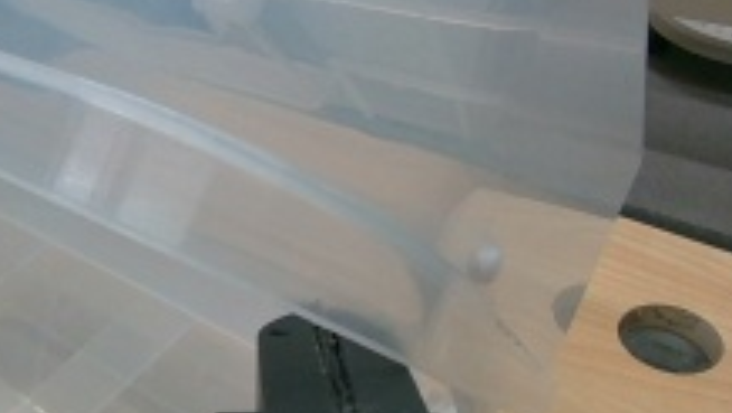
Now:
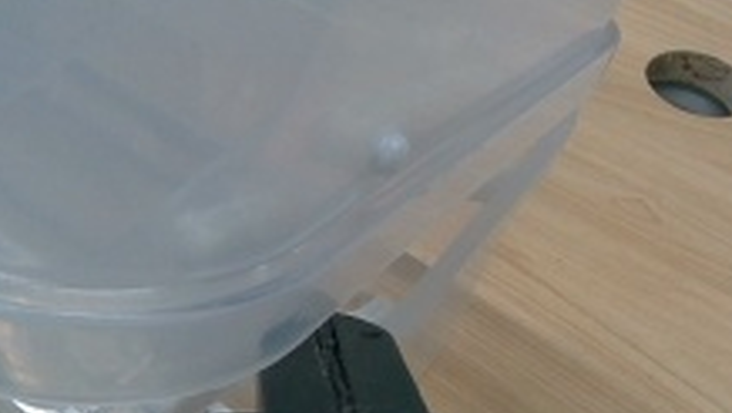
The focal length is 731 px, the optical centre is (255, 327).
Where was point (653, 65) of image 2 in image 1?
[625, 320]
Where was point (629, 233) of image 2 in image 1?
out of view
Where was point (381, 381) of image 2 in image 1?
on the gripper
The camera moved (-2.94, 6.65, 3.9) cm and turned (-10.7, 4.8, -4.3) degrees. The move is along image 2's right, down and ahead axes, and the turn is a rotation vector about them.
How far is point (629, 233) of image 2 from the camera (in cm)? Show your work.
In image 1: out of view, so can't triangulate
Depth ≈ 29.3 cm
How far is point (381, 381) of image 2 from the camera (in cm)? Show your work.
In image 1: it moves with the camera, so can't triangulate
Depth ≈ 9.4 cm
